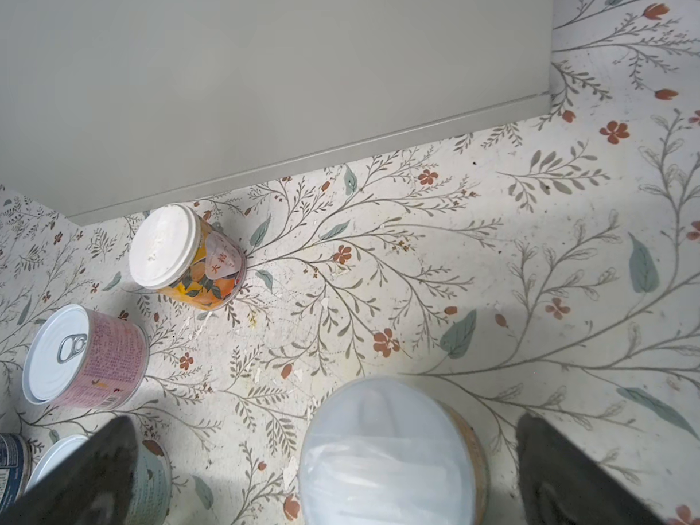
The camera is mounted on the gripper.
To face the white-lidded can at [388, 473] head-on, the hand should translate 3 cm right and 7 cm down.
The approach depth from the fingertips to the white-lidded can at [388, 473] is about 4 cm.
